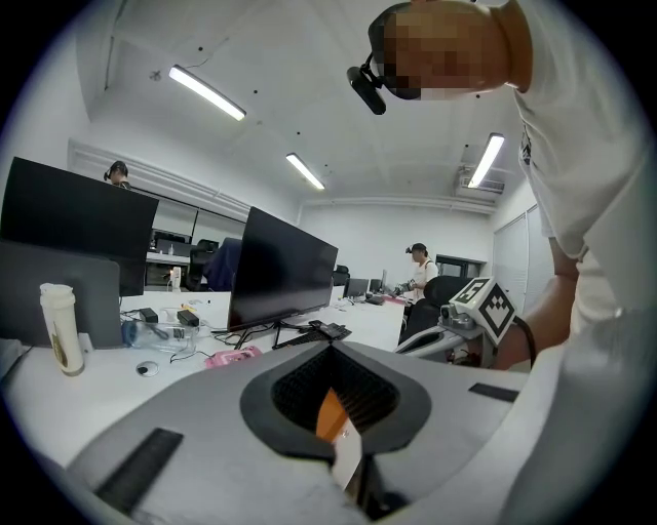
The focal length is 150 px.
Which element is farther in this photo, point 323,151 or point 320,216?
point 320,216

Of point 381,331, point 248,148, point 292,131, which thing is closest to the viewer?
point 381,331

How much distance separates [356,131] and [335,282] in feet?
10.181

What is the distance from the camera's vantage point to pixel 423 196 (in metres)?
2.989

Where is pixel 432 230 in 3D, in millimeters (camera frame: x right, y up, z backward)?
(2337, 676, -3062)

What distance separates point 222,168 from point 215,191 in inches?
33.30

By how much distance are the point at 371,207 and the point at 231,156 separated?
3.636m

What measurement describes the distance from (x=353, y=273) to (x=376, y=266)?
582 mm

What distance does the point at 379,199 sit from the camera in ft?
11.218

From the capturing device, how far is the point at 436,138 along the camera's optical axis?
6.399ft

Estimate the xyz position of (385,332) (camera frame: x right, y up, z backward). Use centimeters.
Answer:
(35.3, -46.1, -88.3)

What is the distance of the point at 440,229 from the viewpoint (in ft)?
9.786

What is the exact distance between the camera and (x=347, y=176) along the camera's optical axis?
12.163 ft

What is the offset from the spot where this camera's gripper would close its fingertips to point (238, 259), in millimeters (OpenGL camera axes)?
(-258, 53, -278)

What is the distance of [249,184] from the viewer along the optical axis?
11.052 ft

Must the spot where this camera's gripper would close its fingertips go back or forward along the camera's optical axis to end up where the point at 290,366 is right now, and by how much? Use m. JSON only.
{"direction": "back", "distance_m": 0.043}

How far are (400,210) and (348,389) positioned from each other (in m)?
3.987

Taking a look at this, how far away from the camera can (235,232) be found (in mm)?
3668

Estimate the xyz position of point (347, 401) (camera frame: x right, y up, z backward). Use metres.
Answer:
(0.011, -0.087, -0.074)

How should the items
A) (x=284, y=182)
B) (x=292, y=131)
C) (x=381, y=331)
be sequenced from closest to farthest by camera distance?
(x=381, y=331)
(x=292, y=131)
(x=284, y=182)

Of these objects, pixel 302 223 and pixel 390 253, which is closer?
pixel 390 253

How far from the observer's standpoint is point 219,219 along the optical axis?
3.246 meters

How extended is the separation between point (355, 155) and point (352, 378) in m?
3.728

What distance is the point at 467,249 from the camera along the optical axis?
8.785 ft

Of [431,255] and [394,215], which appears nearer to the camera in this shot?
[431,255]

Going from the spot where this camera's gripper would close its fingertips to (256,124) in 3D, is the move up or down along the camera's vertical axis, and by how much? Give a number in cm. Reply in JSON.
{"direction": "up", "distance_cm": 257.8}

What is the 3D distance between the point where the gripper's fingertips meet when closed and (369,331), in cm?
88.9
